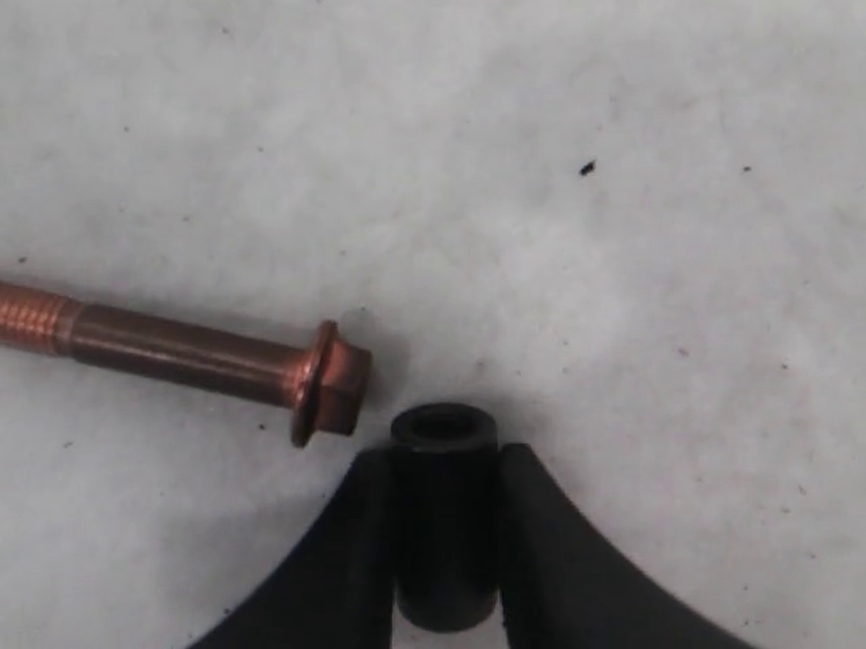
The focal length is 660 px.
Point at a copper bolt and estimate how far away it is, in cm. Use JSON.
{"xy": [320, 381], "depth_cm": 10.3}
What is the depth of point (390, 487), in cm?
10.5
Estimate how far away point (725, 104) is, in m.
0.10
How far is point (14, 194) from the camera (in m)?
0.10
